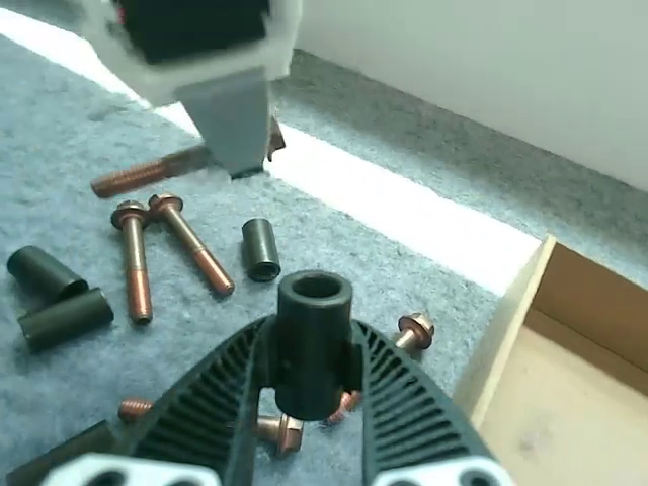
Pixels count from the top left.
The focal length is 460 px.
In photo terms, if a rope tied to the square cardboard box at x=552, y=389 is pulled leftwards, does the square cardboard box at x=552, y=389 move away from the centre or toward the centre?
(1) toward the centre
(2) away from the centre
1
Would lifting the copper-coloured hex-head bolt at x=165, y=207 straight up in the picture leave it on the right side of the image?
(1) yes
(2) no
2
